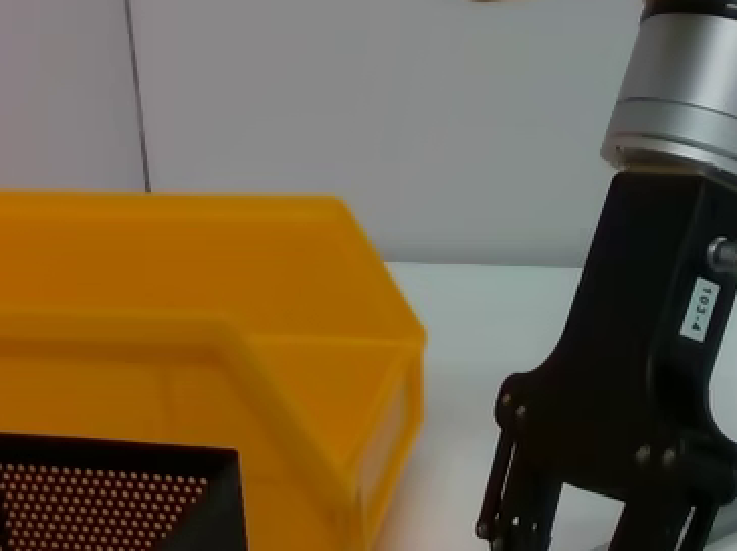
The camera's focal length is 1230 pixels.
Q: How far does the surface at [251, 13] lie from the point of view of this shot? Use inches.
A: I'd estimate 31.1 in.
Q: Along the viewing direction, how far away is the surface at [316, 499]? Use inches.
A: Roughly 15.9 in from the viewpoint.
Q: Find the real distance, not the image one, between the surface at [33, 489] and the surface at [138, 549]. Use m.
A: About 0.033 m.
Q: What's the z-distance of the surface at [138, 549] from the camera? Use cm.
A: Its depth is about 33.7 cm.
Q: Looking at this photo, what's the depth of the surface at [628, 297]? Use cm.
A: It's about 31.5 cm away.
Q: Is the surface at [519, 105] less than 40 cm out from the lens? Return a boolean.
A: false
